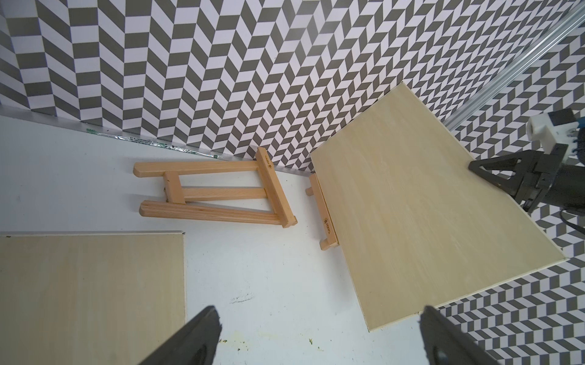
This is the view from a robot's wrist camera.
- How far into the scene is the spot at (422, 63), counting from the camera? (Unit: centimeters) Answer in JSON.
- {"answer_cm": 47.6}
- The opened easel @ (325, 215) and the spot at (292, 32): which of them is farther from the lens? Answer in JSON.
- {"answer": "opened easel @ (325, 215)"}
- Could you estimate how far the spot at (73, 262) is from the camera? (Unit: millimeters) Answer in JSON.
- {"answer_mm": 253}
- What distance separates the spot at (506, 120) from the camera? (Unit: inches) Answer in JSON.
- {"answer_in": 23.5}
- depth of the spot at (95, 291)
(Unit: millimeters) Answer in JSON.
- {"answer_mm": 250}
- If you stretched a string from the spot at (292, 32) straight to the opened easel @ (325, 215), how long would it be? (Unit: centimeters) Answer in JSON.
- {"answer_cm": 37.0}
